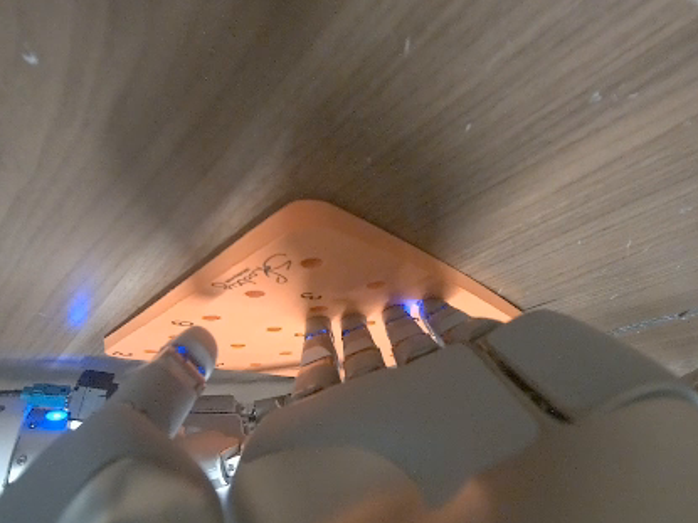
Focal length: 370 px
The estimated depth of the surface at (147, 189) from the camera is 4.8 in.
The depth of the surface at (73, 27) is 3.2 in.
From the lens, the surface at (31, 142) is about 4.2 in away.
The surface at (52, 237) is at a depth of 5.6 in.
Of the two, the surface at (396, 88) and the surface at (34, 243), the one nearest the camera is the surface at (396, 88).
